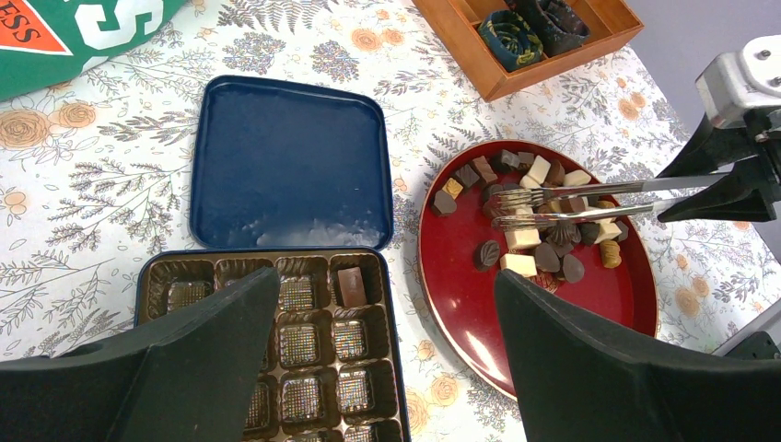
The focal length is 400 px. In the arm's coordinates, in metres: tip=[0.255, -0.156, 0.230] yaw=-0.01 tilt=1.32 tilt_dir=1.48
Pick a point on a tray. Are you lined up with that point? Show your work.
Tray: pixel (329, 389)
Spot straight below the gripper: (310, 348)
Offset right in the picture ≈ 0.015 m
Offset up in the picture ≈ -0.032 m
Picture right, in the arm's axes = (cos(yaw), sin(yaw)) = (cos(-0.01), sin(-0.01)) = (1.000, -0.010)
Picture up, in the arm's axes = (-sin(yaw), cos(yaw)) = (0.010, 1.000)
Move = offset right × picture right + offset up × picture up = 0.015 × (1.000, -0.010) + (-0.032) × (0.010, 1.000) = (0.015, -0.032) m
Target = tip + move = (0.255, -0.156) + (0.015, -0.032) = (0.270, -0.188) m
Distance to move = √(0.015² + (-0.032)²) = 0.035 m
Lined up (within 0.02 m)? 0.035 ≥ 0.02, so no
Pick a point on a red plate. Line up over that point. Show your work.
Red plate: pixel (613, 292)
Spot straight below the gripper: (310, 348)
Offset right in the picture ≈ 0.350 m
Offset up in the picture ≈ 0.079 m
Picture right, in the arm's axes = (cos(yaw), sin(yaw)) = (cos(-0.01), sin(-0.01)) = (1.000, -0.010)
Picture up, in the arm's axes = (-sin(yaw), cos(yaw)) = (0.010, 1.000)
Move = offset right × picture right + offset up × picture up = 0.350 × (1.000, -0.010) + 0.079 × (0.010, 1.000) = (0.351, 0.075) m
Target = tip + move = (0.255, -0.156) + (0.351, 0.075) = (0.606, -0.081) m
Distance to move = √(0.351² + 0.075²) = 0.359 m
Already lined up (within 0.02 m)? 0.359 ≥ 0.02, so no
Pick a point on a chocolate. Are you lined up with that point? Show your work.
Chocolate: pixel (486, 253)
Spot straight below the gripper: (310, 348)
Offset right in the picture ≈ 0.172 m
Offset up in the picture ≈ 0.102 m
Picture right, in the arm's axes = (cos(yaw), sin(yaw)) = (cos(-0.01), sin(-0.01)) = (1.000, -0.010)
Picture up, in the arm's axes = (-sin(yaw), cos(yaw)) = (0.010, 1.000)
Move = offset right × picture right + offset up × picture up = 0.172 × (1.000, -0.010) + 0.102 × (0.010, 1.000) = (0.173, 0.100) m
Target = tip + move = (0.255, -0.156) + (0.173, 0.100) = (0.428, -0.056) m
Distance to move = √(0.173² + 0.100²) = 0.200 m
Lined up (within 0.02 m)? 0.200 ≥ 0.02, so no
